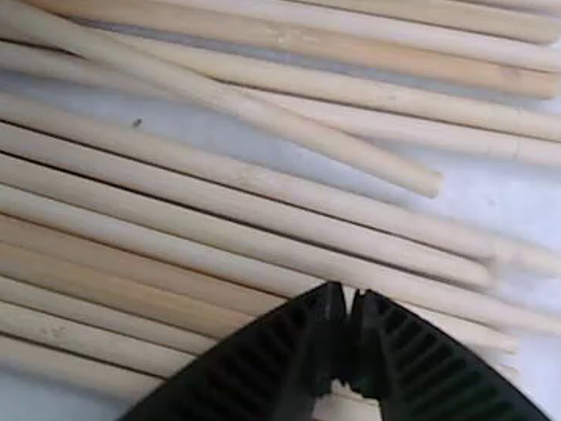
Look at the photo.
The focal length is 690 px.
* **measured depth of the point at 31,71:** 5.9 inches
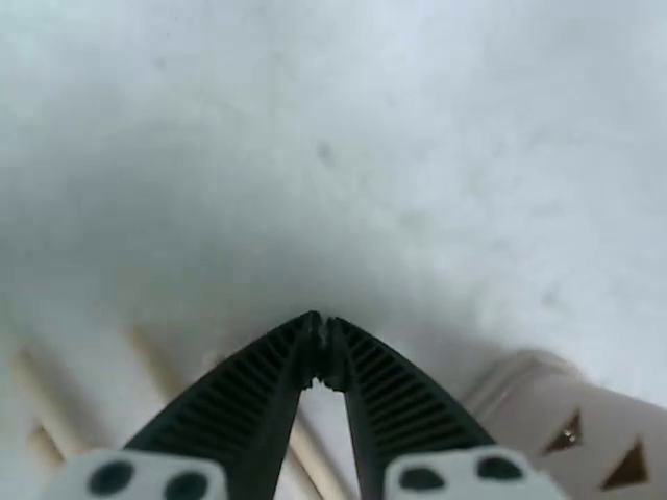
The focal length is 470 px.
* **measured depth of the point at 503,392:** 5.8 inches
